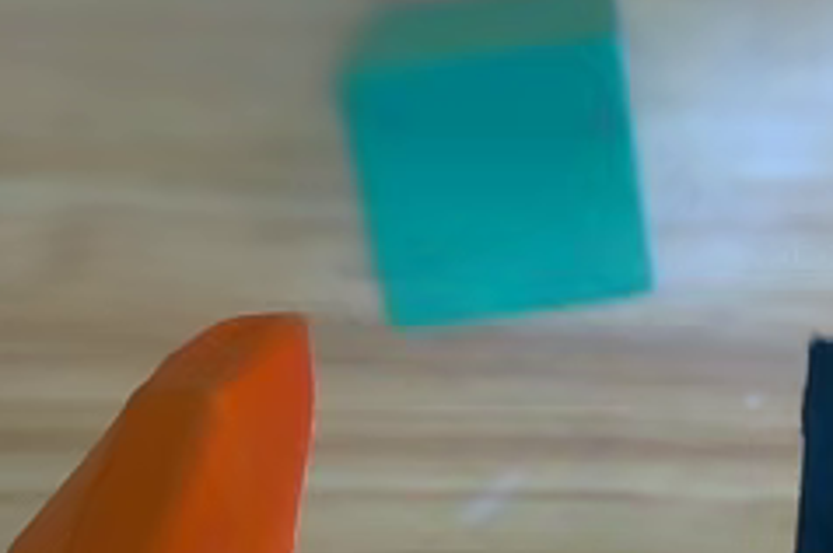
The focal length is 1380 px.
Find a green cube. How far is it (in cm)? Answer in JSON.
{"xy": [484, 103], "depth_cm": 19.1}
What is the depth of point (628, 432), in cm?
25.9
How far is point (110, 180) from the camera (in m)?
0.235
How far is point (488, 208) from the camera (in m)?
0.197
